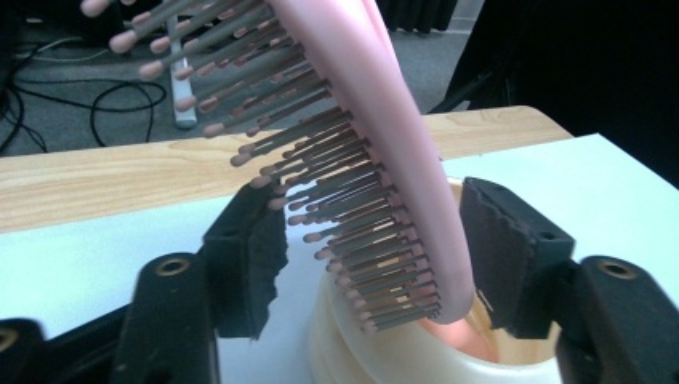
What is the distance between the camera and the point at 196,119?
4.203 feet

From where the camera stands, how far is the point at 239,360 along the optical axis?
0.586ft

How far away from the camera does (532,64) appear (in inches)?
46.04

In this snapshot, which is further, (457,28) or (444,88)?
(457,28)

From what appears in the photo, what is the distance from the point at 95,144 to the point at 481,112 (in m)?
1.176

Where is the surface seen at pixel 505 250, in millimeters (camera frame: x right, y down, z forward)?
(39, 14, 81)

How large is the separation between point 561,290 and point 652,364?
2.4cm

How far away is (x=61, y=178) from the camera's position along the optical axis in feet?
0.860

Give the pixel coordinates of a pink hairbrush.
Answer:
[377,135]

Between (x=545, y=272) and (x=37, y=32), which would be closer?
(x=545, y=272)

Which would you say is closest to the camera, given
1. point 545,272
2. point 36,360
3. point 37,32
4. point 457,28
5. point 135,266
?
point 36,360

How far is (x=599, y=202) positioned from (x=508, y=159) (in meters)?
0.090

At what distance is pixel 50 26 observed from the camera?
154.0cm

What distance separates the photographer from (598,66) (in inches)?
39.93

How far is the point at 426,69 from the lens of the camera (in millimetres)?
1917

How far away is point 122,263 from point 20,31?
6.024 feet

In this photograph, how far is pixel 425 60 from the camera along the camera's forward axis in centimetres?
200.4

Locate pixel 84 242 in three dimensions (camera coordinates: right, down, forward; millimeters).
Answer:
(-154, 30, 208)
